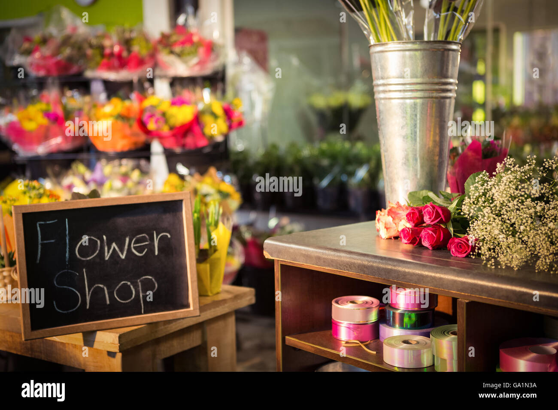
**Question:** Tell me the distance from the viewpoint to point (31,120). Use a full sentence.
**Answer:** The camera is separated from point (31,120) by 3.53 m.

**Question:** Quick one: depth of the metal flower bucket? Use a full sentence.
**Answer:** The metal flower bucket appears at a camera distance of 1.90 m.

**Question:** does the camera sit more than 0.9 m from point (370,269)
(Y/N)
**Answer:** Y

